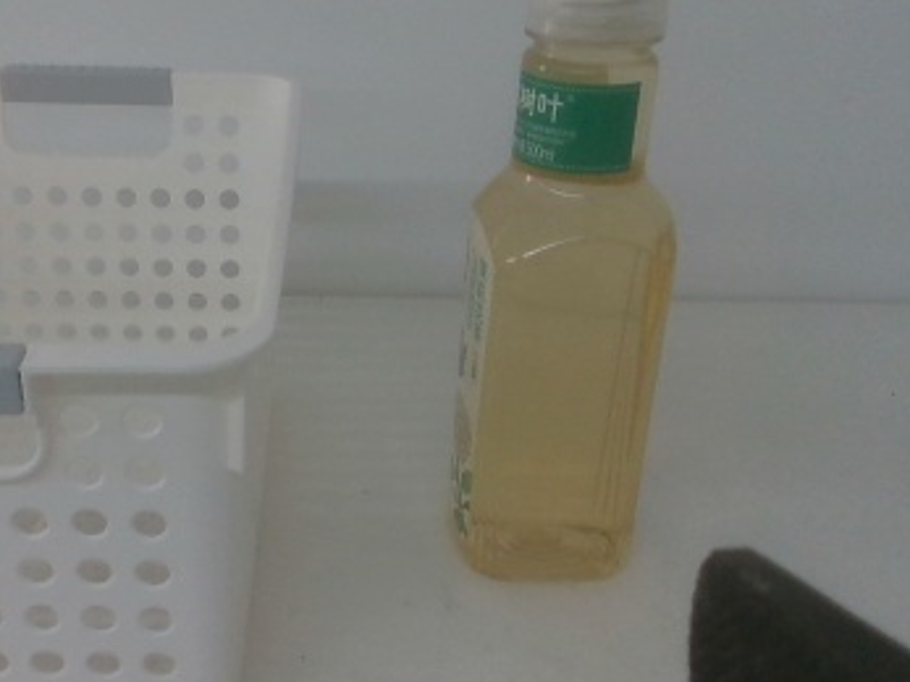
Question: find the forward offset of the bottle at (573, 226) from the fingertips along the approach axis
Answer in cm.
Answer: 23.2 cm.

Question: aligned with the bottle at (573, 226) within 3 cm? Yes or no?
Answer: No.

